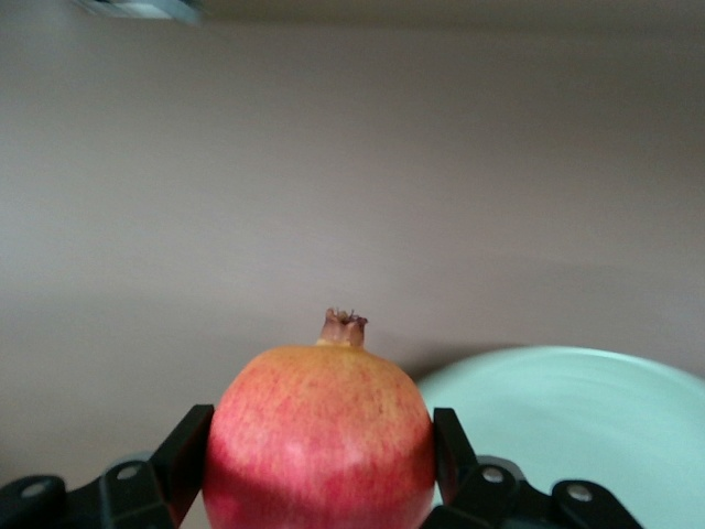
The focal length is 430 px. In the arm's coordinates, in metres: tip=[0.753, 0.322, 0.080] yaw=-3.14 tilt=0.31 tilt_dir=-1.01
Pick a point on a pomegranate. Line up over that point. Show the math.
Pomegranate: pixel (320, 435)
Spot straight below the gripper: (327, 421)
Gap right in the picture ≈ 0.010 m
Gap up in the picture ≈ 0.008 m (measured in the arm's xy plane; from this camera angle, the point appears below the landing spot)
Picture right, in the arm's axes = (cos(yaw), sin(yaw)) = (cos(-3.14), sin(-3.14)) = (-1.000, -0.002)
Picture up, in the arm's axes = (-sin(yaw), cos(yaw)) = (0.002, -1.000)
Move = gap right * picture right + gap up * picture up = 0.010 * (-1.000, -0.002) + 0.008 * (0.002, -1.000) = (-0.010, -0.008) m
Goal = tip + move = (0.753, 0.322) + (-0.010, -0.008) = (0.743, 0.314) m
Length of the move = sqrt((-0.010)^2 + (-0.008)^2) = 0.013 m
Lined up before moving (within 0.02 m)? 0.013 < 0.02, so yes
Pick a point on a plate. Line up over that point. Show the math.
Plate: pixel (573, 419)
Spot straight below the gripper: (327, 421)
Gap right in the picture ≈ 0.113 m
Gap up in the picture ≈ -0.013 m
Picture right, in the arm's axes = (cos(yaw), sin(yaw)) = (cos(-3.14), sin(-3.14)) = (-1.000, -0.002)
Picture up, in the arm's axes = (-sin(yaw), cos(yaw)) = (0.002, -1.000)
Move = gap right * picture right + gap up * picture up = 0.113 * (-1.000, -0.002) + (-0.013) * (0.002, -1.000) = (-0.113, 0.013) m
Goal = tip + move = (0.753, 0.322) + (-0.113, 0.013) = (0.640, 0.335) m
Length of the move = sqrt((-0.113)^2 + 0.013^2) = 0.114 m
Lined up before moving (within 0.02 m)? 0.114 >= 0.02, so no
